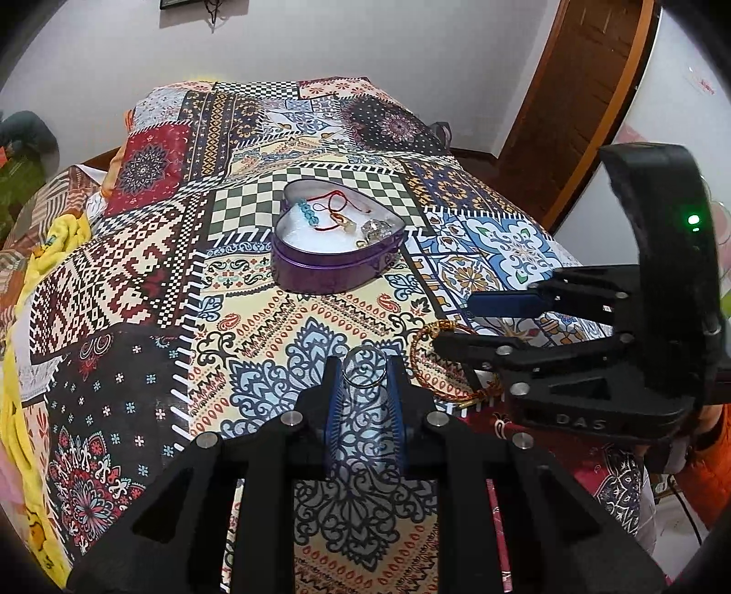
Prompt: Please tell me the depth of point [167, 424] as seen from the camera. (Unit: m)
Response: 0.109 meters, roughly.

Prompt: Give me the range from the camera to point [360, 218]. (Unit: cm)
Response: Point [360, 218] sits about 21.8 centimeters away.

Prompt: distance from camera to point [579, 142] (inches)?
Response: I'd say 46.5 inches.

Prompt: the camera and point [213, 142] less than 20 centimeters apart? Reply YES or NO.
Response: NO

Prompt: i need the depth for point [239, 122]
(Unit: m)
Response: It's roughly 0.444 meters from the lens.

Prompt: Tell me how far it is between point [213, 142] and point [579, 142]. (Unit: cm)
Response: I get 191.4 centimeters.

